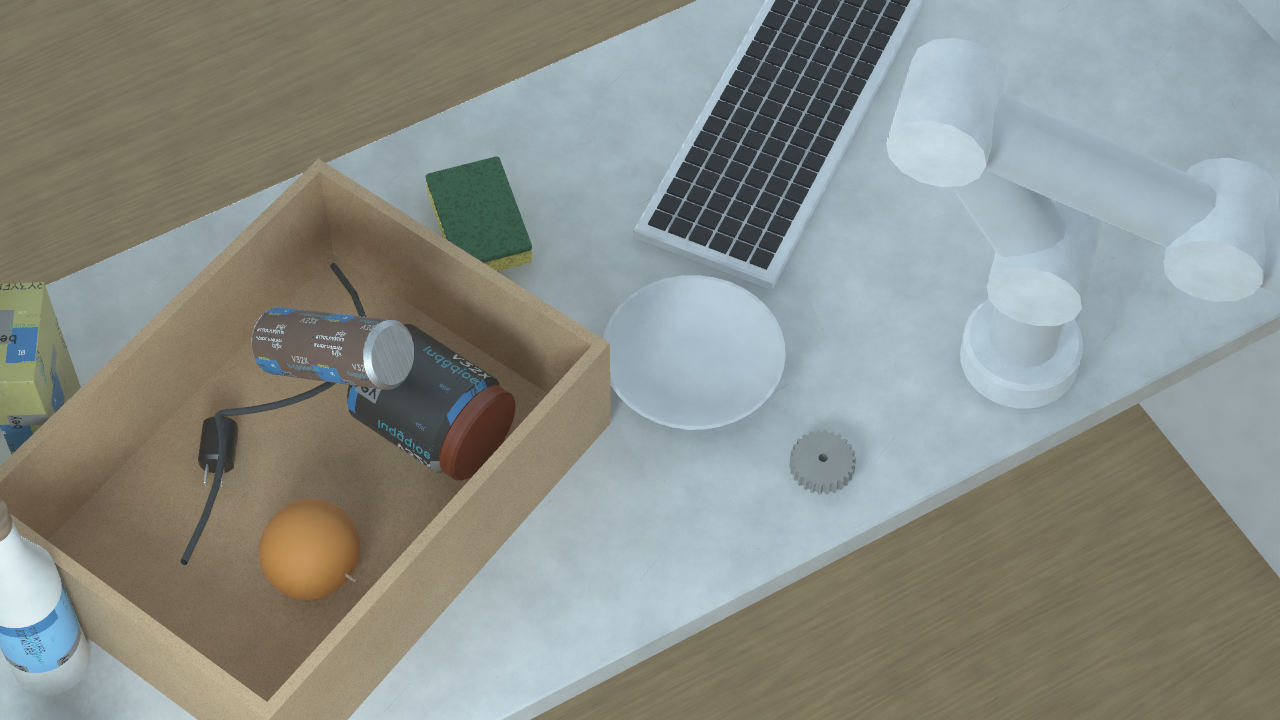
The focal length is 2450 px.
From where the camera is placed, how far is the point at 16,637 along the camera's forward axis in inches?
70.51

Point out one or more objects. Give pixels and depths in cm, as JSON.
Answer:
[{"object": "charger", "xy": [211, 446], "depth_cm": 196.1}, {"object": "box", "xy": [31, 362], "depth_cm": 184.2}]

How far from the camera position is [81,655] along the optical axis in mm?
1866

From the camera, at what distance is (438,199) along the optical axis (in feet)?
6.90

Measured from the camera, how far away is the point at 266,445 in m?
1.99

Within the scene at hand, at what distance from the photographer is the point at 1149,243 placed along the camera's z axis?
2.11m

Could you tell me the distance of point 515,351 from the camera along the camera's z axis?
200.4cm

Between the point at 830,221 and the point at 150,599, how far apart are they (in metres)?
0.66

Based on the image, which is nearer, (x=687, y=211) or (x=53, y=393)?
(x=53, y=393)

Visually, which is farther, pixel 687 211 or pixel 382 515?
pixel 687 211

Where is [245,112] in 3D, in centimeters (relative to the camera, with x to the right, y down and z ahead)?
(-48.5, -30.4, 301.0)

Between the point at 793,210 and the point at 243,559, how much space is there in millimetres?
557

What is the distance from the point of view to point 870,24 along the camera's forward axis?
7.286 feet

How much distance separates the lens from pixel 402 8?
3.10 meters

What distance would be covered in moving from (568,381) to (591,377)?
31 millimetres

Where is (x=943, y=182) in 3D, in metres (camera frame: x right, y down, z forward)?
(0.225, -0.131, 1.813)

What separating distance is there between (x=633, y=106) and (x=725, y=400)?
0.32 m
